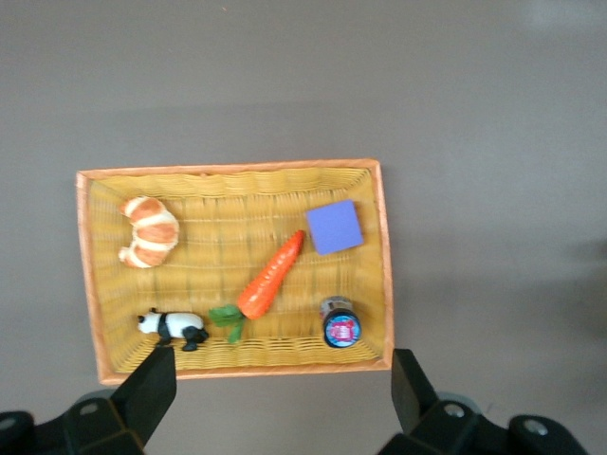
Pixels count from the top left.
Your fingertips get to the croissant at pixel (155,223) if you move the hand 191 millimeters to the left, 45 millimeters up and 326 millimeters forward.
Measured at the fingertips, my distance to the purple block at pixel (334,225) is 326 millimeters.
The depth of the toy panda at pixel (186,326) is 508 millimeters.
The distance from the fingertips to the carrot at pixel (256,299) is 348 millimeters.
Right now, the small jar at pixel (340,321) is 307 millimeters from the gripper tips.
